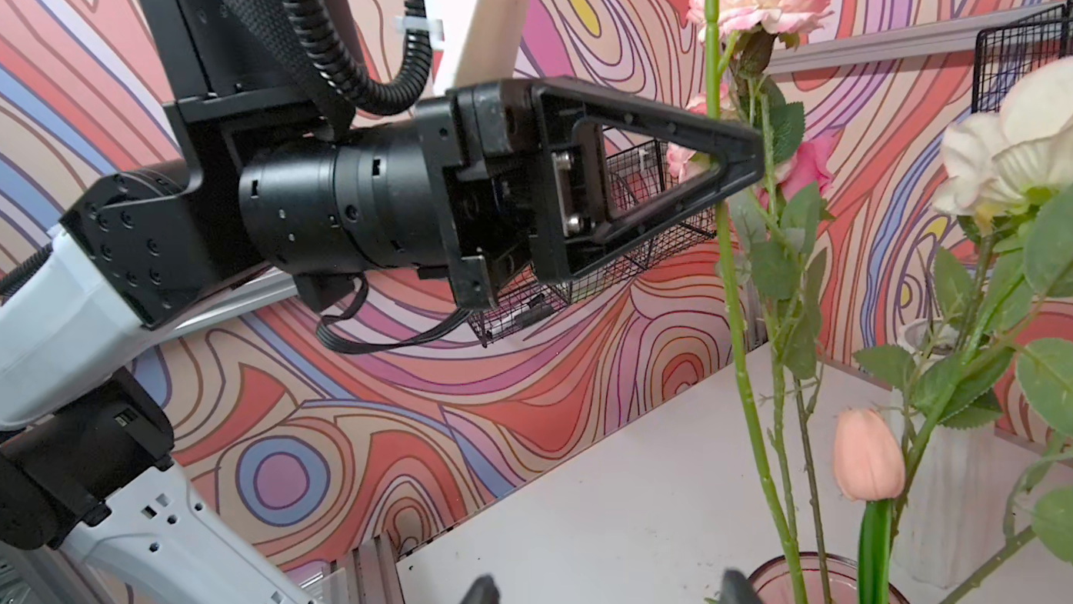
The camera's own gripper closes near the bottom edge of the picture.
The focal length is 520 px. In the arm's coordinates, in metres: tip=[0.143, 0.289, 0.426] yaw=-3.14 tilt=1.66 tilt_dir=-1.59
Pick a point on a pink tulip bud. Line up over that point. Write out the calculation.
Pink tulip bud: pixel (868, 449)
Spot straight below the gripper: below the image
Error right in the image ≈ 0.120 m
Error up in the image ≈ 0.146 m
Image right, in the arm's axes = (cos(yaw), sin(yaw)) = (cos(-3.14), sin(-3.14)) = (-1.000, -0.002)
Image up, in the arm's axes = (-sin(yaw), cos(yaw)) = (0.002, -1.000)
Move = error right × image right + error up × image up = 0.120 × (-1.000, -0.002) + 0.146 × (0.002, -1.000) = (-0.120, -0.146) m
New position = tip + move = (0.143, 0.289) + (-0.120, -0.146) = (0.023, 0.143) m
Distance to move = √((-0.120)² + (-0.146)²) = 0.189 m
Lined up already (within 0.02 m)? 0.189 ≥ 0.02, so no
